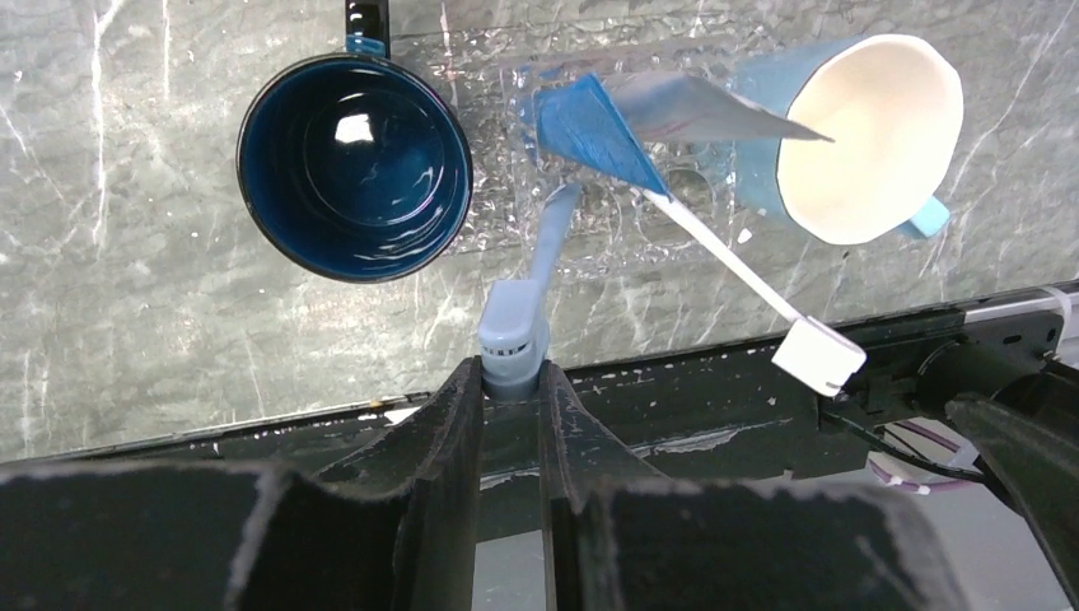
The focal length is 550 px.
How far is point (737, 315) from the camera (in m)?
0.374
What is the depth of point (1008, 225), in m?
0.389
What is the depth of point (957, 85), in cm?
21.7
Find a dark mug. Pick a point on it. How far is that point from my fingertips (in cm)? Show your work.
Where the fingertips would meet: at (515, 373), depth ≈ 14.9 cm
Dark mug: at (354, 158), depth ≈ 28.4 cm
Ahead = object depth − fingertip depth = 28.4 − 14.9 = 13.5 cm
Right of the fingertips ≈ -8.9 cm
Down from the fingertips ≈ -9.6 cm
Straight-line distance = √(ahead² + right² + down²) = √(13.5² + (-8.9)² + (-9.6)²) = 18.8 cm
